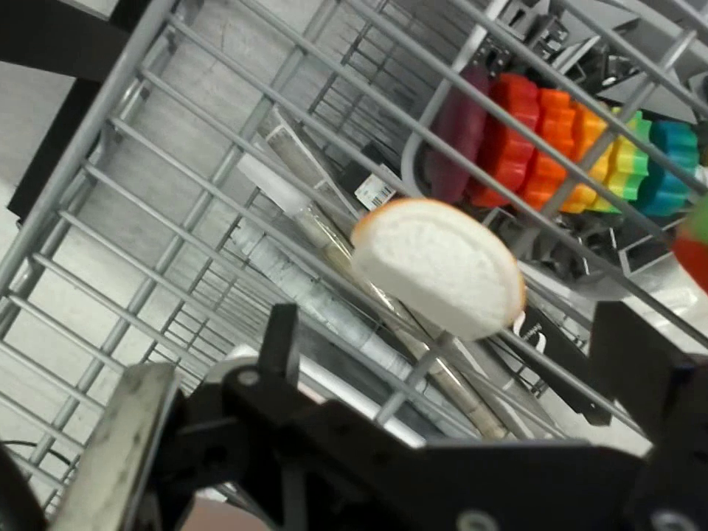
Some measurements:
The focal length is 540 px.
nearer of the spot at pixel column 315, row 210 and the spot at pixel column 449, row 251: The spot at pixel column 449, row 251.
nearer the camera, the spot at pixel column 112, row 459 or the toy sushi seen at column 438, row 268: The spot at pixel column 112, row 459.
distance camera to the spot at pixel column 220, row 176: 20 centimeters.
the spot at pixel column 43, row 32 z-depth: 57 centimeters.
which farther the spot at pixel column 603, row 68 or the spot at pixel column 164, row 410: The spot at pixel column 603, row 68.
